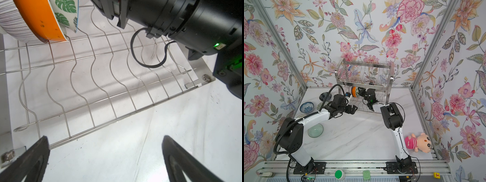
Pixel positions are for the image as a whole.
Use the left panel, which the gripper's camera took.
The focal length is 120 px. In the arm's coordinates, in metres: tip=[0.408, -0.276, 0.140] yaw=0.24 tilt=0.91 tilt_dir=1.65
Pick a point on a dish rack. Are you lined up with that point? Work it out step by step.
Dish rack: at (0, 87)
Where the gripper would land if lowered straight down: (90, 138)
Error right in the image ≈ -0.132 m
Error up in the image ≈ 0.063 m
Image right, in the arm's axes = (cos(yaw), sin(yaw)) = (cos(0.24), sin(0.24)) = (0.971, 0.238)
Image up, in the arm's axes = (-sin(yaw), cos(yaw)) = (-0.238, 0.971)
Move = error right × image right + error up × image up = -0.132 × (0.971, 0.238) + 0.063 × (-0.238, 0.971) = (-0.143, 0.030) m
Goal = tip + move = (0.408, -0.276) + (-0.143, 0.030) = (0.265, -0.246) m
Distance to move = √((-0.143)² + 0.030²) = 0.146 m
Lined up (within 0.02 m)? 0.146 ≥ 0.02, so no
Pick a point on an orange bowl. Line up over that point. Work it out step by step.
Orange bowl: at (32, 6)
Where the gripper would land if lowered straight down: (90, 138)
Error right in the image ≈ -0.093 m
Error up in the image ≈ 0.148 m
Image right, in the arm's axes = (cos(yaw), sin(yaw)) = (cos(0.24), sin(0.24)) = (0.971, 0.238)
Image up, in the arm's axes = (-sin(yaw), cos(yaw)) = (-0.238, 0.971)
Move = error right × image right + error up × image up = -0.093 × (0.971, 0.238) + 0.148 × (-0.238, 0.971) = (-0.126, 0.122) m
Goal = tip + move = (0.408, -0.276) + (-0.126, 0.122) = (0.282, -0.154) m
Distance to move = √((-0.126)² + 0.122²) = 0.175 m
Lined up before the move (within 0.02 m)? 0.175 ≥ 0.02, so no
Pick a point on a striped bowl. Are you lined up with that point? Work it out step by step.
Striped bowl: at (1, 12)
Where the gripper would land if lowered straight down: (90, 138)
Error right in the image ≈ -0.127 m
Error up in the image ≈ 0.137 m
Image right, in the arm's axes = (cos(yaw), sin(yaw)) = (cos(0.24), sin(0.24)) = (0.971, 0.238)
Image up, in the arm's axes = (-sin(yaw), cos(yaw)) = (-0.238, 0.971)
Move = error right × image right + error up × image up = -0.127 × (0.971, 0.238) + 0.137 × (-0.238, 0.971) = (-0.156, 0.103) m
Goal = tip + move = (0.408, -0.276) + (-0.156, 0.103) = (0.252, -0.173) m
Distance to move = √((-0.156)² + 0.103²) = 0.187 m
Lined up (within 0.02 m)? 0.187 ≥ 0.02, so no
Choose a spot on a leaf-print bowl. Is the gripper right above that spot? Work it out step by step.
Leaf-print bowl: at (65, 1)
Where the gripper would land if lowered straight down: (90, 138)
Error right in the image ≈ -0.051 m
Error up in the image ≈ 0.157 m
Image right, in the arm's axes = (cos(yaw), sin(yaw)) = (cos(0.24), sin(0.24)) = (0.971, 0.238)
Image up, in the arm's axes = (-sin(yaw), cos(yaw)) = (-0.238, 0.971)
Move = error right × image right + error up × image up = -0.051 × (0.971, 0.238) + 0.157 × (-0.238, 0.971) = (-0.087, 0.140) m
Goal = tip + move = (0.408, -0.276) + (-0.087, 0.140) = (0.321, -0.136) m
Distance to move = √((-0.087)² + 0.140²) = 0.165 m
Lined up (within 0.02 m)? 0.165 ≥ 0.02, so no
